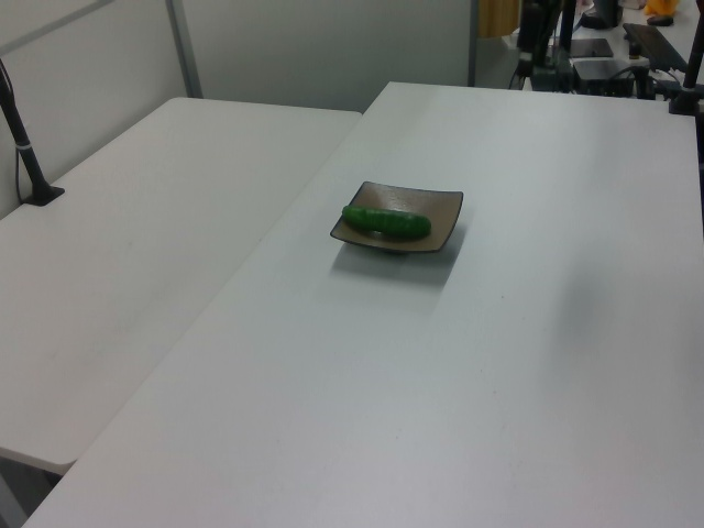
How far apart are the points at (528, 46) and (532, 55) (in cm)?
3.0
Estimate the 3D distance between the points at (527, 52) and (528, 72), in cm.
3.1
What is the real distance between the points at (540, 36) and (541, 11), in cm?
4.8
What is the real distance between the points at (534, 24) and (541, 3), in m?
0.041
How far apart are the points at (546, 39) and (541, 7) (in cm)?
12.9
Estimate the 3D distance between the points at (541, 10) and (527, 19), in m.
0.022
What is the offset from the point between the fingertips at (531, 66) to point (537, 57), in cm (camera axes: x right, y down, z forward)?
1.7, -2.4, 3.3
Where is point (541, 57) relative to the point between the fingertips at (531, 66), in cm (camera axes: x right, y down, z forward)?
2.4, -2.3, 3.0
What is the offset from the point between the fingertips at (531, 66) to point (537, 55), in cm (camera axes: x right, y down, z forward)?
1.7, -2.7, 3.1
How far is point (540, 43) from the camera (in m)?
1.051
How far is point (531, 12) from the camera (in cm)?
92.8
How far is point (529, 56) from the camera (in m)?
0.971
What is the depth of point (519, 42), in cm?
95.0
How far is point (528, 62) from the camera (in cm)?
97.5
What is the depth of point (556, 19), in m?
1.008
